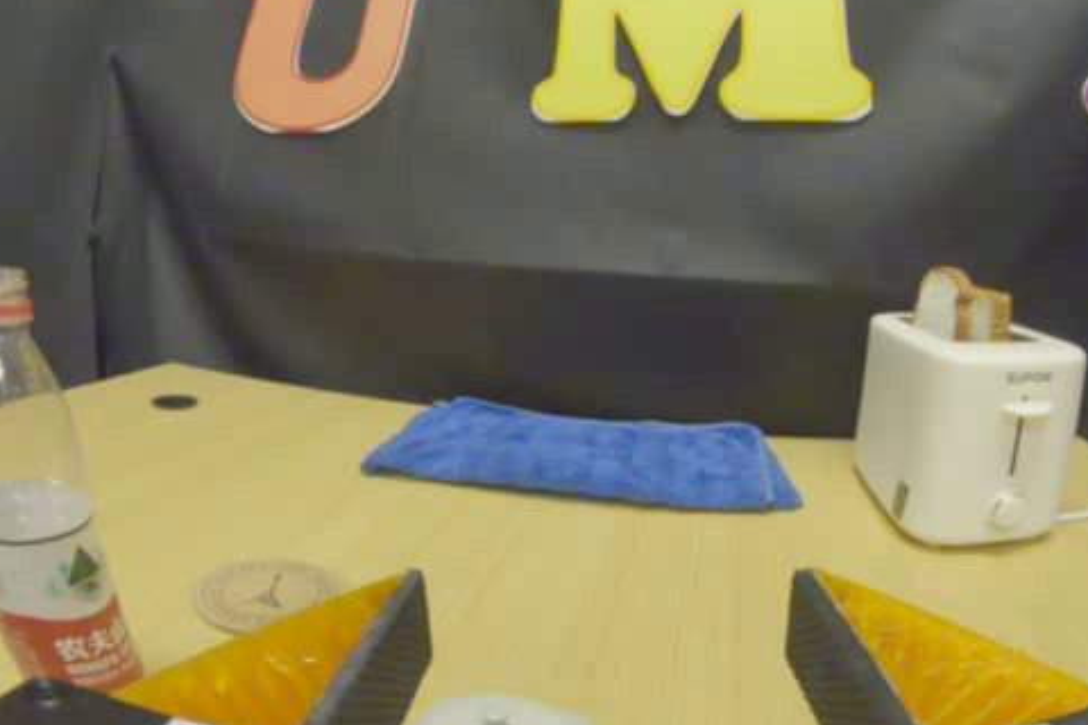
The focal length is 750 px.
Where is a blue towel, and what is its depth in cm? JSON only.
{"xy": [699, 467], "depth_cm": 62.5}
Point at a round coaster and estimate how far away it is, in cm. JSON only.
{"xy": [266, 587], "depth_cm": 38.0}
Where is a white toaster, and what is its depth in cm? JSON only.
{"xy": [971, 399], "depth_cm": 46.1}
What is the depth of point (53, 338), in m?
1.045
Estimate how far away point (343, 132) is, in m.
0.916
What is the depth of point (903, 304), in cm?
69.9
